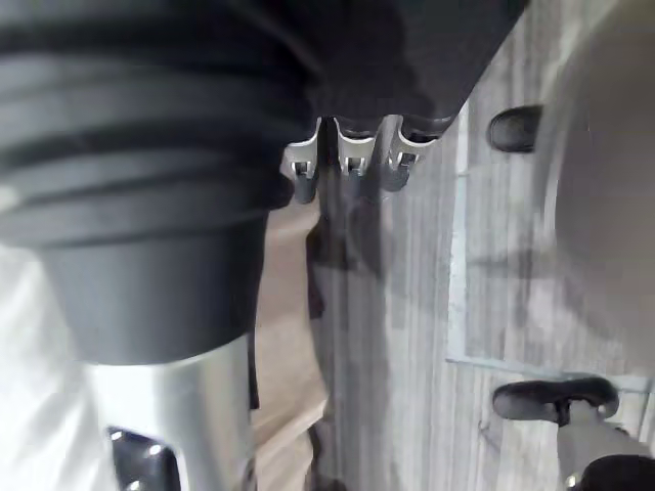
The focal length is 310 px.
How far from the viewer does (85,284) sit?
0.162ft

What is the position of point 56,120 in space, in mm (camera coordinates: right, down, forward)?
(-36, -19, 42)

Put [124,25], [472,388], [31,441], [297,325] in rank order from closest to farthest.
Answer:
[124,25], [31,441], [297,325], [472,388]

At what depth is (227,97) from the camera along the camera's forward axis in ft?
0.15

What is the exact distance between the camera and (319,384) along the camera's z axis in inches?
19.45

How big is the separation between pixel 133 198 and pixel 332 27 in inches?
1.77

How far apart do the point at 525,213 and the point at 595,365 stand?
0.28 metres

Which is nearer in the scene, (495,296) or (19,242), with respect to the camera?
(19,242)

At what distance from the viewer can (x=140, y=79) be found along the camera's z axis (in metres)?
0.04

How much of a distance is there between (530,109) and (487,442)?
61.0 centimetres

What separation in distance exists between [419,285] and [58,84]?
25.12 inches

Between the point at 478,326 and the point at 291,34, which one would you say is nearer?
the point at 291,34

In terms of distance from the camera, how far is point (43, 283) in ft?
0.60

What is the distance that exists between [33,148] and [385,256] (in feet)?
2.06

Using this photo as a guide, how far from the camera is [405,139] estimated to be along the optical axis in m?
0.13

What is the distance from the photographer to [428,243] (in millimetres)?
609

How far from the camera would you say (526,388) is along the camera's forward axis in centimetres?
55.3

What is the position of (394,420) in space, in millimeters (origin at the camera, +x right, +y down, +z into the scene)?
(168, 362, 683)

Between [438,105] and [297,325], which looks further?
[297,325]

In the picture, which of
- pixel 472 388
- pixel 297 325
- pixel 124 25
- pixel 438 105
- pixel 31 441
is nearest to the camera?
pixel 124 25

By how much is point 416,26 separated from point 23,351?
24.7 cm

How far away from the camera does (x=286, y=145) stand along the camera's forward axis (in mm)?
61

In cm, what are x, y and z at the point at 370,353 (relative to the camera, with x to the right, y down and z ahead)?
(11.7, 21.4, 68.8)
